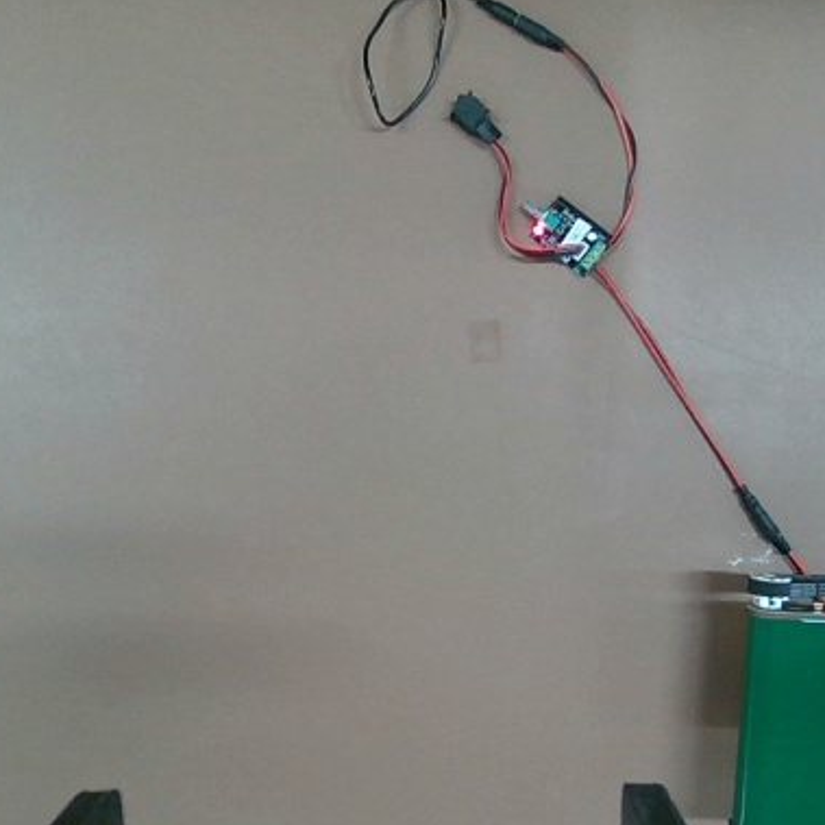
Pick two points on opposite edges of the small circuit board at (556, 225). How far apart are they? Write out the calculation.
Physical size ~ 6.2 cm
Endpoints: (530, 205), (599, 258)
Size in pixels = sqrt((599 - 530)**2 + (258 - 205)**2) = 87 px
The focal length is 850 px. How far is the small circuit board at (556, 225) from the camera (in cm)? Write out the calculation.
Depth = focal length * physical size / size in pixels = 850 * 6.2 / 87 = 60.6 cm
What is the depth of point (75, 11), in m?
0.585
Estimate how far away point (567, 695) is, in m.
0.628
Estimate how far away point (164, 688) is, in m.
0.626
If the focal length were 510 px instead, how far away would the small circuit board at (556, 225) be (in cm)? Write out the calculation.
Depth = focal length * physical size / size in pixels = 510 * 6.2 / 87 = 36.3 cm
